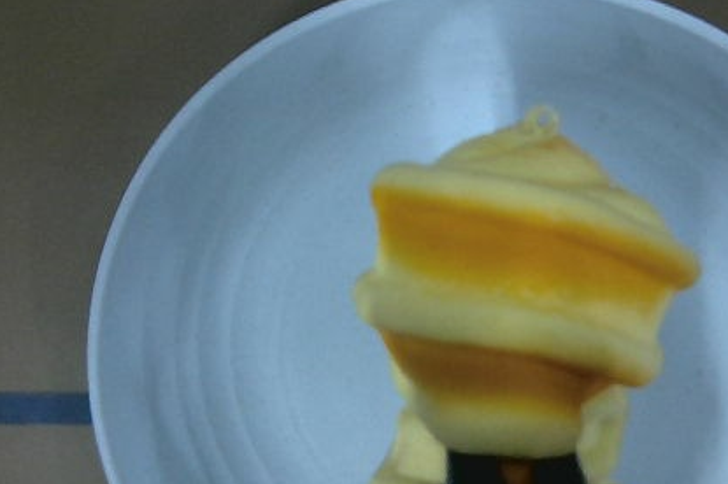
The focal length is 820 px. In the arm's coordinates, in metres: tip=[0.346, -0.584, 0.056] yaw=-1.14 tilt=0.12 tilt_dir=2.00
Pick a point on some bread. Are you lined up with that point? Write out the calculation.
Bread: pixel (518, 283)
Spot straight below the gripper: (516, 349)
Error right in the image ≈ 0.004 m
Error up in the image ≈ 0.041 m
Image right, in the arm's axes = (cos(yaw), sin(yaw)) = (cos(-1.14), sin(-1.14)) = (0.418, -0.909)
Image up, in the arm's axes = (-sin(yaw), cos(yaw)) = (0.909, 0.418)
Move = error right × image right + error up × image up = 0.004 × (0.418, -0.909) + 0.041 × (0.909, 0.418) = (0.039, 0.014) m
Goal = tip + move = (0.346, -0.584) + (0.039, 0.014) = (0.385, -0.570) m
Distance to move = √(0.039² + 0.014²) = 0.041 m
Lined up (within 0.02 m)? 0.041 ≥ 0.02, so no
